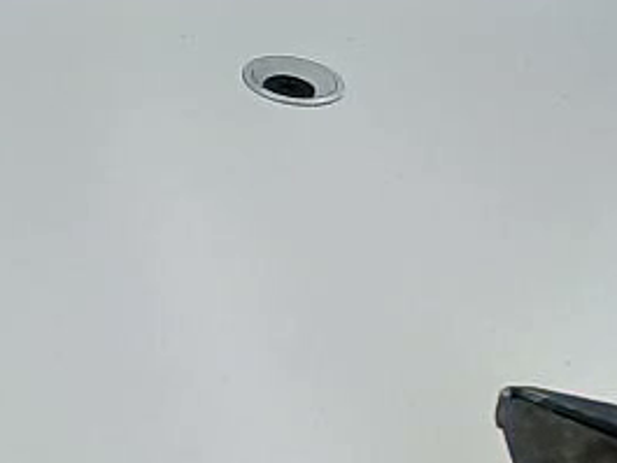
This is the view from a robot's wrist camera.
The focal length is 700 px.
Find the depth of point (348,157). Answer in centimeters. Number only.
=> 38.6
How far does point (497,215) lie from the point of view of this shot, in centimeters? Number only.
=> 37.1
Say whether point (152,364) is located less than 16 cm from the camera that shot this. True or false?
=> False
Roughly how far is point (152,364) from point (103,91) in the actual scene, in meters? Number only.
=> 0.199
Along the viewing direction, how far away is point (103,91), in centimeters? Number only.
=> 39.1
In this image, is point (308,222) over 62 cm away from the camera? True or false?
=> False
